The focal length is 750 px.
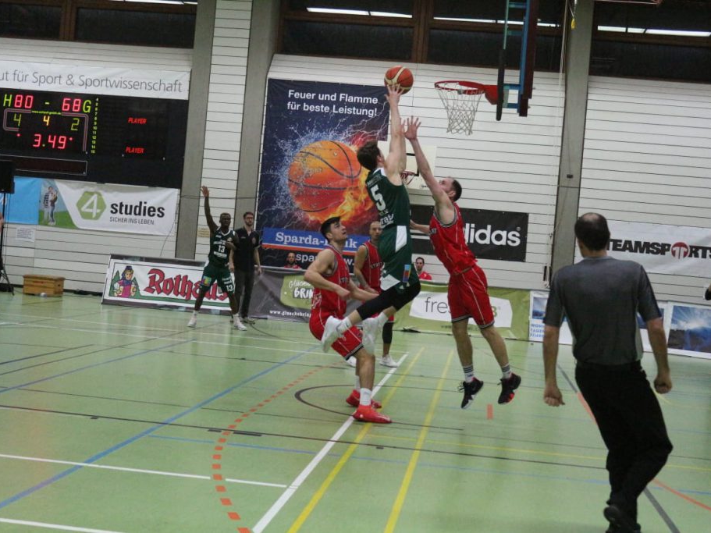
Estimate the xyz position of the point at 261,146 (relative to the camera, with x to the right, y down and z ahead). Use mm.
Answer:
(-2452, -3124, 19666)

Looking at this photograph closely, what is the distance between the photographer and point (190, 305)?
17491 mm

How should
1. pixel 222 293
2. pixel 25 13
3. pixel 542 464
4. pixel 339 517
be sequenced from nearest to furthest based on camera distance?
pixel 339 517 < pixel 542 464 < pixel 222 293 < pixel 25 13

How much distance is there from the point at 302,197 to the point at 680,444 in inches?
545

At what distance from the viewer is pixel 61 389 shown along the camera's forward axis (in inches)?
276

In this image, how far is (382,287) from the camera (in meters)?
6.59

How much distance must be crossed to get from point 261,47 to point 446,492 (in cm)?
1693

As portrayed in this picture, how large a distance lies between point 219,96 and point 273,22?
7.97 feet

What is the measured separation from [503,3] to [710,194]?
716 centimetres

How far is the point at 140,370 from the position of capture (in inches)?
334

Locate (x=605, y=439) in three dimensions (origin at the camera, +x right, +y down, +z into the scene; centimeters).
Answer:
(139, 96, 416)

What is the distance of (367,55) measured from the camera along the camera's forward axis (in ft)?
65.8

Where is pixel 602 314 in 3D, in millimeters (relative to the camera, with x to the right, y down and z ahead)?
(1288, 252, 3901)

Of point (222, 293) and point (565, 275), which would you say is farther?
point (222, 293)

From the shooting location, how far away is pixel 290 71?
64.8 ft

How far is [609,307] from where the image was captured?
388 centimetres

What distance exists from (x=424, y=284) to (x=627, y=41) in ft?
28.9

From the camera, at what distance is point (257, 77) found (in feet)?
64.5

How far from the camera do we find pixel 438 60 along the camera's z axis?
65.0 feet

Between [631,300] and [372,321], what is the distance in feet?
10.1

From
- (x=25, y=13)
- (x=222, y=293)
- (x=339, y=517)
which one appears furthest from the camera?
(x=25, y=13)

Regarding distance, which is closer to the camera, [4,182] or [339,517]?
[339,517]
